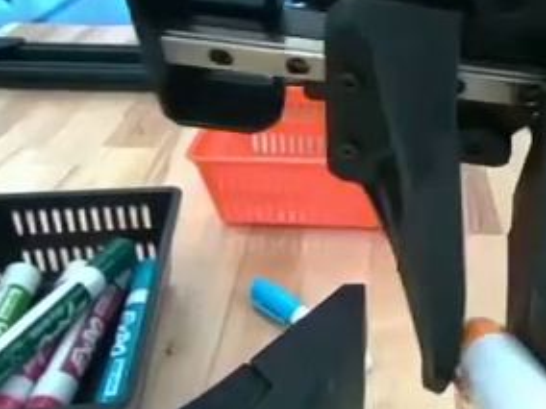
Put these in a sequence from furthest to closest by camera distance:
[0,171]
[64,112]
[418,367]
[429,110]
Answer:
[64,112]
[0,171]
[418,367]
[429,110]

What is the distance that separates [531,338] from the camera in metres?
0.100

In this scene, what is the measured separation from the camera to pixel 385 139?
0.432ft

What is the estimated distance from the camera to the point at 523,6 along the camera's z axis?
5.48 inches

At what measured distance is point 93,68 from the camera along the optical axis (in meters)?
0.634

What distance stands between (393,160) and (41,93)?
561 millimetres

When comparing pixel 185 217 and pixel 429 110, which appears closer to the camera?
pixel 429 110

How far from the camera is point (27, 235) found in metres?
0.375

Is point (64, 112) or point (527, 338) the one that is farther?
point (64, 112)

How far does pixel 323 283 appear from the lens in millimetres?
369

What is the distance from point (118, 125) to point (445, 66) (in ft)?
1.526

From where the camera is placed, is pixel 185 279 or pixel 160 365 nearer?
pixel 160 365

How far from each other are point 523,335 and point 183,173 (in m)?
0.400

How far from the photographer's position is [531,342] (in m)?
0.099

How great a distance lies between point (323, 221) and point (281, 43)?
0.257m

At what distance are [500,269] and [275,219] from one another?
0.485ft

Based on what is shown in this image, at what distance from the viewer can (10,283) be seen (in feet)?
1.181

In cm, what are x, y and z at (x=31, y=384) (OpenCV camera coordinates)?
(-10.6, 8.1, 30.5)

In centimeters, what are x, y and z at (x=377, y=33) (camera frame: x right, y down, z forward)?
(2.2, -3.6, 13.0)

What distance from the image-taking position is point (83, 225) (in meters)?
0.370

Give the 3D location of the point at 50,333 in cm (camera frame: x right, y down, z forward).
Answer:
(-10.2, 6.1, 31.8)

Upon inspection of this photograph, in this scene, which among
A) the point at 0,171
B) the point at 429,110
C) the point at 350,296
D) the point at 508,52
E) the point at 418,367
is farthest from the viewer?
the point at 0,171
